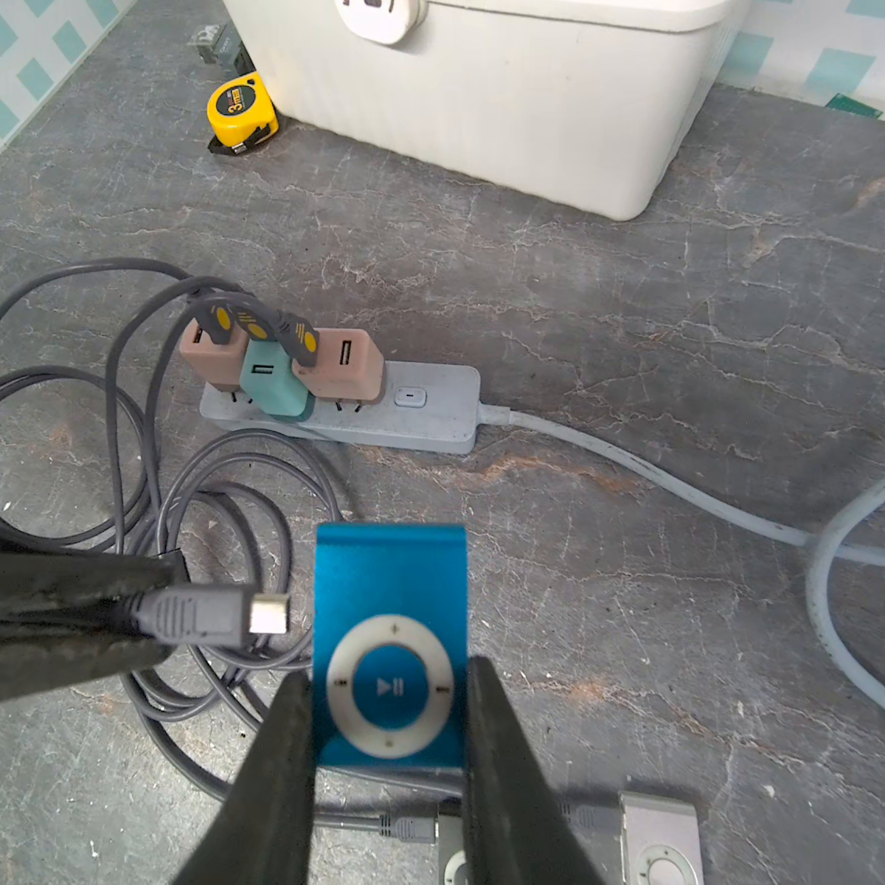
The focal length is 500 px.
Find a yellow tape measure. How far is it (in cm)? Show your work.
Position in the image: (237, 108)
Edges: (222, 85), (249, 148)
Size in the image = √((249 − 222)² + (148 − 85)²) = 69 px
Actual size ≈ 5.9 cm
Depth = focal length × actual size ÷ size in the image = 500 × 5.9 ÷ 69 = 42.8 cm
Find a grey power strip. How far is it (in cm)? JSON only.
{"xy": [423, 413], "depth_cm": 28.1}
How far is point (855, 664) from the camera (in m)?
0.210
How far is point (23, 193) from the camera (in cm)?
48.2
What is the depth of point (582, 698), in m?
0.242
